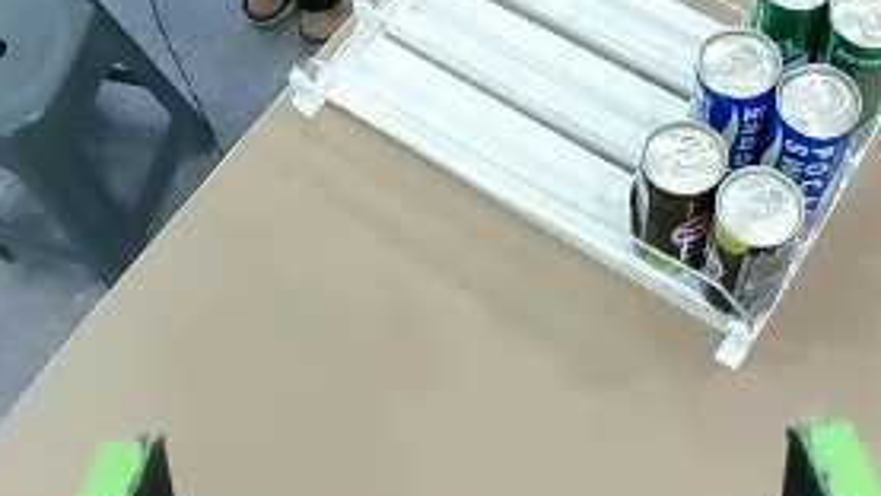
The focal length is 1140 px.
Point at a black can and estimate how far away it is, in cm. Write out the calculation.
Location: (685, 163)
Edges: (634, 183), (714, 204)
Span in the image = √((714 - 634)² + (204 - 183)²) = 83 px
Real span ≈ 4.9 cm
Distance = focal length × real span / span in the image = 1140 × 4.9 / 83 = 67.3 cm
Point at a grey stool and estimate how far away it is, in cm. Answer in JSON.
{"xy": [20, 52], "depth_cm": 150.5}
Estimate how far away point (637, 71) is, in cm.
84.3
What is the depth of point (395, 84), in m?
0.85
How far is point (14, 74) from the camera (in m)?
1.49
